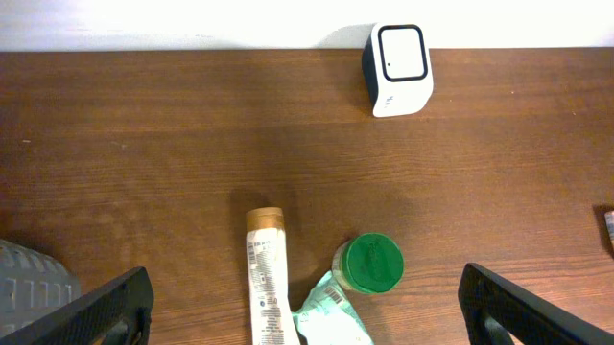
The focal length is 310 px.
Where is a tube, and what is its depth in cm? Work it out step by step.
Pixel: (273, 331)
Edge pixels: (248, 278), (286, 275)
Apparent span = √((286 - 248)² + (278 - 275)²) = 38 px
Real span ≈ 4.7 cm
Depth = focal length · real span / apparent span = 310 · 4.7 / 38 = 38.3 cm
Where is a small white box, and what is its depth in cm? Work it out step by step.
Pixel: (397, 71)
Edge pixels: (390, 24), (403, 114)
Apparent span = √((403 - 390)² + (114 - 24)²) = 91 px
Real span ≈ 13.8 cm
Depth = focal length · real span / apparent span = 310 · 13.8 / 91 = 47.0 cm
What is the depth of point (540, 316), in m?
0.07
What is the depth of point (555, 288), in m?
0.45
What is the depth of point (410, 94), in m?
0.47
